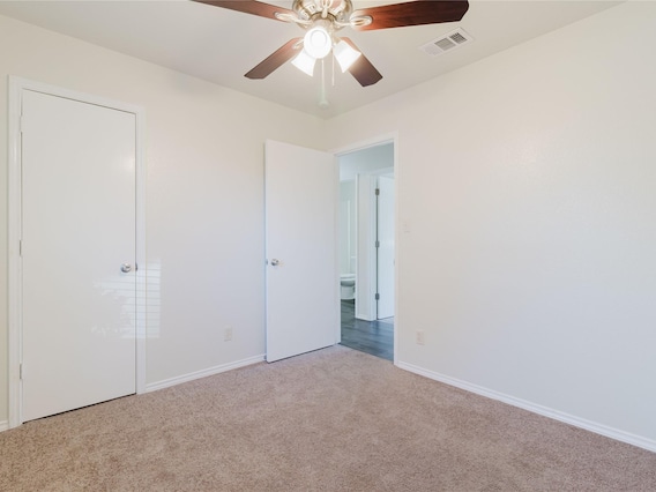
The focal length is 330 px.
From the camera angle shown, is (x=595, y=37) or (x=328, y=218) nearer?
(x=595, y=37)

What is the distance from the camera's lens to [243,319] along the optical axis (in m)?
3.12

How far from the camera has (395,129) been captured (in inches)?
123

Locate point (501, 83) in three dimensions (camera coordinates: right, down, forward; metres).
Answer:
(1.26, -1.18, 2.44)

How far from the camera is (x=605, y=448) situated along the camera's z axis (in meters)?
1.89

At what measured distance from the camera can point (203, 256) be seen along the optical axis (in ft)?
9.38

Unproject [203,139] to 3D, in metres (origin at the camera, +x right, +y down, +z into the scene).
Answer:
(-1.08, -0.92, 2.87)

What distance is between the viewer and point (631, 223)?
1.95 metres

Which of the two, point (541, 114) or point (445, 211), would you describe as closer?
point (541, 114)

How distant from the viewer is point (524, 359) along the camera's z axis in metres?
2.35

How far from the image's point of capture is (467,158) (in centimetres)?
263

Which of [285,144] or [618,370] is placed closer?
[618,370]

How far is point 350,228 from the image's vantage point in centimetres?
648

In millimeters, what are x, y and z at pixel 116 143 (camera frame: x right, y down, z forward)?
(-1551, -747, 2418)

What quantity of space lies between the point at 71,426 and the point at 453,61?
11.9 feet

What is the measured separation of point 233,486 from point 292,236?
217cm

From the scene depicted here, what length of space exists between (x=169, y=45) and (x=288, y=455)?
2.76 m

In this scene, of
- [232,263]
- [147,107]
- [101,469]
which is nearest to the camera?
[101,469]

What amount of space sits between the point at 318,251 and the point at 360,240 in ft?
5.15

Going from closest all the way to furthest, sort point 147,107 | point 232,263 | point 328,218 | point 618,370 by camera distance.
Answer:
1. point 618,370
2. point 147,107
3. point 232,263
4. point 328,218

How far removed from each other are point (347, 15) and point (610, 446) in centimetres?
274

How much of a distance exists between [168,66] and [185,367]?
8.01 ft

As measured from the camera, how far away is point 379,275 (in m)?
4.96
